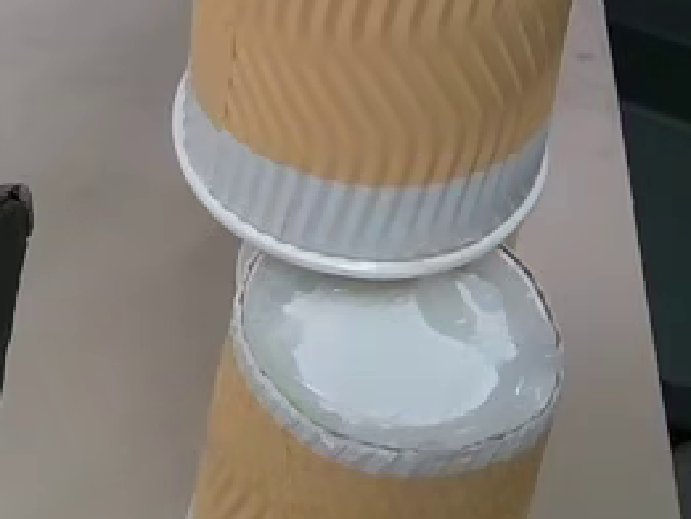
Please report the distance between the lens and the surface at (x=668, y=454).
around 24.8 cm
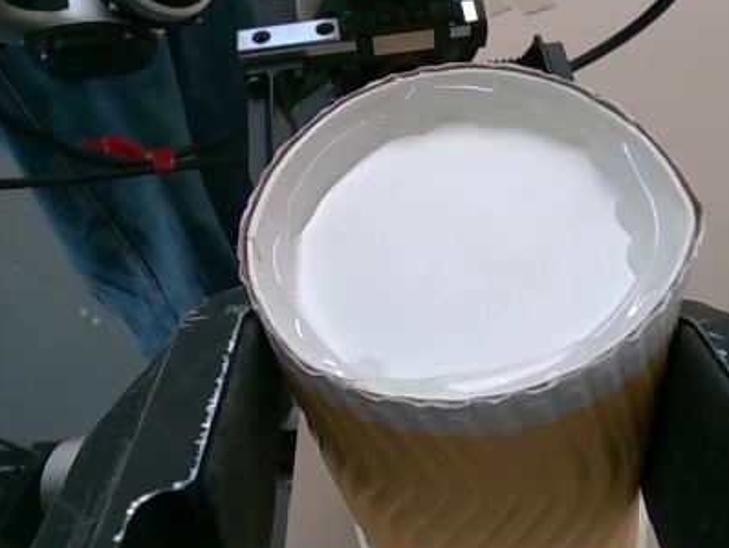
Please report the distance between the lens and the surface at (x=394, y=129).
around 9.6 cm
